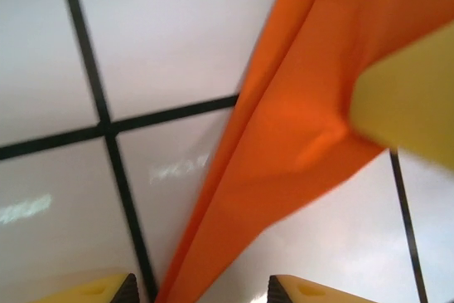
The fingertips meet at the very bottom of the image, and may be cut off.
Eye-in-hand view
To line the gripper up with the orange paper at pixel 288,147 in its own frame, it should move 2.8 centimeters to the right and 3.1 centimeters up.
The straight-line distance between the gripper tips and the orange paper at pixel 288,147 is 5.2 centimeters.
